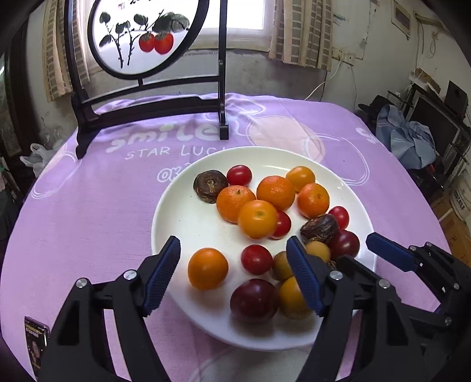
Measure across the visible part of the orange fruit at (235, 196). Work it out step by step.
Real span ~ 4.1 cm
Opposite edges: (221, 216), (244, 186)
Span in the image = sqrt((244 - 221)**2 + (216 - 186)**2) = 38 px
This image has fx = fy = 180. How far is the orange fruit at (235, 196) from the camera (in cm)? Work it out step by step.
Distance = focal length * real span / span in the image = 180 * 4.1 / 38 = 19.4 cm
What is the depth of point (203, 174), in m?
0.22
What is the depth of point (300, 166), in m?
0.23
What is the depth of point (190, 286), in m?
0.15
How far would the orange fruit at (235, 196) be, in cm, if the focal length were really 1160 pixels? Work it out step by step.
Distance = focal length * real span / span in the image = 1160 * 4.1 / 38 = 125.2 cm
